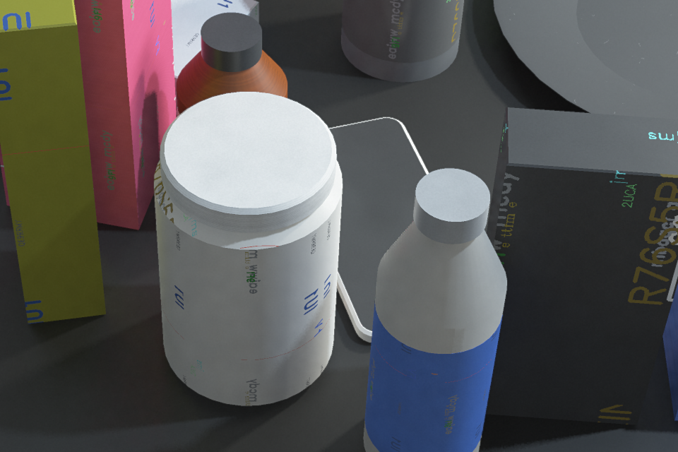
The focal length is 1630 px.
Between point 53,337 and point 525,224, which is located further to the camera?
point 53,337

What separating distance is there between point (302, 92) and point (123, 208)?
14.5 cm

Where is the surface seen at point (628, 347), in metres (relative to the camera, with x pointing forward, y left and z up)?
(0.744, -0.132, -0.055)

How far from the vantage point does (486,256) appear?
2.199 feet

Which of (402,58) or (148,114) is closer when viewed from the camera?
(148,114)

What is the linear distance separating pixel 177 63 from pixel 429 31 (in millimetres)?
143

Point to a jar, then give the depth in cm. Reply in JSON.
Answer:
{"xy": [248, 246], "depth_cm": 69.8}

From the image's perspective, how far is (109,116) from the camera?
0.804m

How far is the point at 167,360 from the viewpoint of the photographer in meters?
0.802

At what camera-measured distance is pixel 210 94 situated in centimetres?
80.4

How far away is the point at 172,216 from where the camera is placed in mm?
707

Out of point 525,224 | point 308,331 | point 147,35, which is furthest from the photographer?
point 147,35

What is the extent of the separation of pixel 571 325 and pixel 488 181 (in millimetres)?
177

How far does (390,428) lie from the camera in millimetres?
732

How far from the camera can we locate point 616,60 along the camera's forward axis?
37.96 inches

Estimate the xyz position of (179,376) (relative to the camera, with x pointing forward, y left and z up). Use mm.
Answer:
(785, 77, -72)

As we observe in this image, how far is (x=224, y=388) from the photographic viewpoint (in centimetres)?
76.9

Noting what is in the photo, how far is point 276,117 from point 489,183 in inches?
8.01
